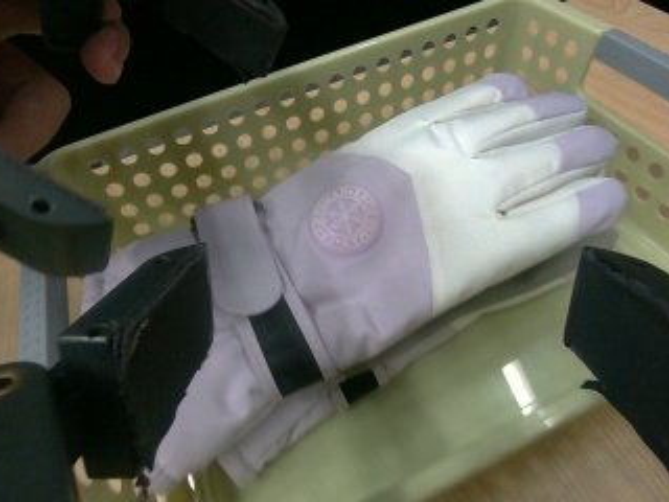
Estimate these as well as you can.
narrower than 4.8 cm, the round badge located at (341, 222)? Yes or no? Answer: Yes.
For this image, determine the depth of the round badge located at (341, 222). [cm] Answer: 18.4 cm.
